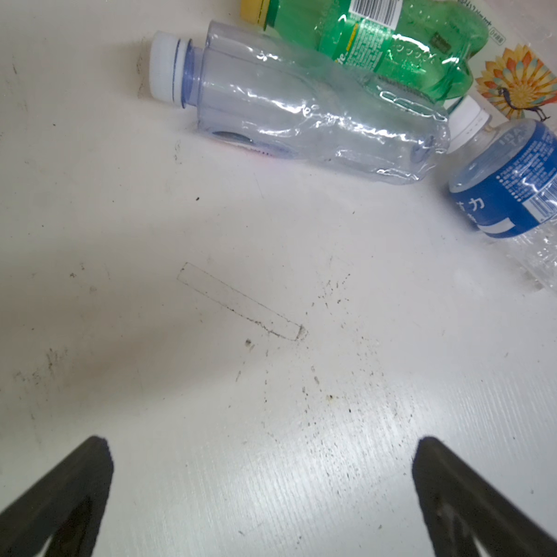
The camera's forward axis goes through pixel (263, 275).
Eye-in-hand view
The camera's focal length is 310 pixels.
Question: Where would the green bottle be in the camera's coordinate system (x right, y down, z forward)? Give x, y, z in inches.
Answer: 3.7, -5.4, 7.5

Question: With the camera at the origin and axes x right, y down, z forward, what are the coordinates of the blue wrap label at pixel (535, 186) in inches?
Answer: 6.6, -2.1, 7.6

